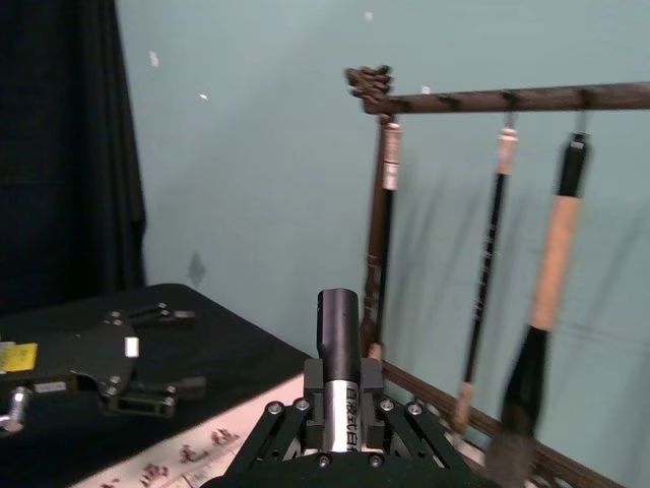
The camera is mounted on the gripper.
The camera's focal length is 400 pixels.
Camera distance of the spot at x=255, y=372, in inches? 20.9 inches
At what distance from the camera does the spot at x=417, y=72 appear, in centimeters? 41.6 centimeters
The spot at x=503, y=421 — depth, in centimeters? 26.3 centimeters
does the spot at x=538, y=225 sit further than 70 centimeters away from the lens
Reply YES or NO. NO
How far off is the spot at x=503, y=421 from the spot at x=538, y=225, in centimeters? 17.8 centimeters
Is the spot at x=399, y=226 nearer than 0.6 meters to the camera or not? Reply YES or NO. YES
